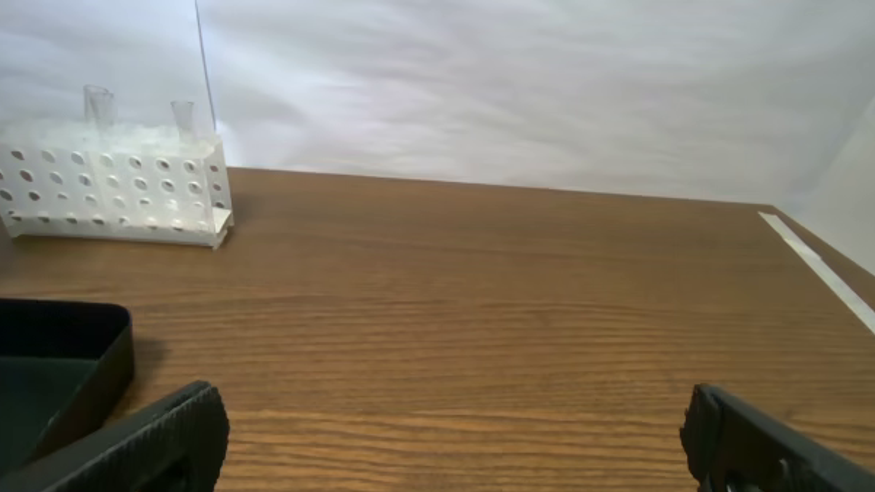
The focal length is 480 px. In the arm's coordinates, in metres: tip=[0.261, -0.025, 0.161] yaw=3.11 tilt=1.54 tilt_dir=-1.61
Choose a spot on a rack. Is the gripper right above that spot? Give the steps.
Rack: pixel (114, 189)
Going straight down, the gripper lands: below the image
Gap right in the image: about -0.288 m
Gap up in the image: about 0.308 m
Image right, in the arm's axes = (cos(yaw), sin(yaw)) = (cos(3.11), sin(3.11)) = (-1.000, 0.032)
Image up, in the arm's axes = (-sin(yaw), cos(yaw)) = (-0.032, -1.000)
Move = gap right * image right + gap up * image up = -0.288 * (-1.000, 0.032) + 0.308 * (-0.032, -1.000) = (0.278, -0.317) m
Goal = tip + move = (0.261, -0.025) + (0.278, -0.317) = (0.539, -0.342) m
Distance to move = sqrt(0.278^2 + (-0.317)^2) = 0.422 m
Lined up (within 0.02 m)? 0.422 >= 0.02, so no
